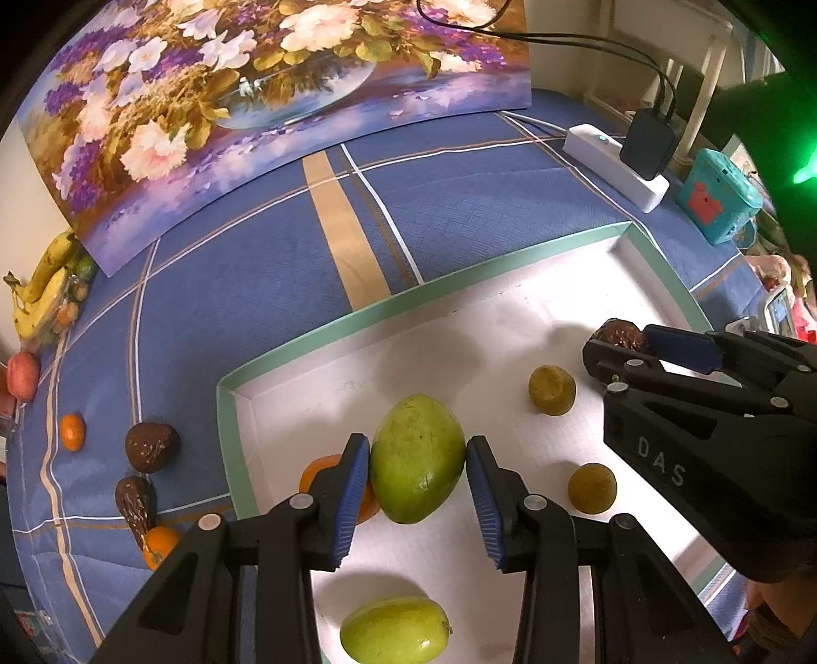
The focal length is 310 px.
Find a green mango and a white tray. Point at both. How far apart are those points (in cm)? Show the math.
Green mango: at (418, 448), depth ≈ 10.4 cm
White tray: at (466, 337), depth ≈ 17.4 cm
Difference in the image plane ≈ 5.1 cm
Depth difference = 17.4 − 10.4 = 7.0 cm
Distance = √(difference in the image plane² + depth difference²) = √(5.1² + 7.0²) = 8.7 cm
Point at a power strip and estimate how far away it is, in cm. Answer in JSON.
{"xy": [588, 144], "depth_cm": 21.8}
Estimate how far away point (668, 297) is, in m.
0.161
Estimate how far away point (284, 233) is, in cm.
21.4
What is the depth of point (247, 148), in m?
0.232
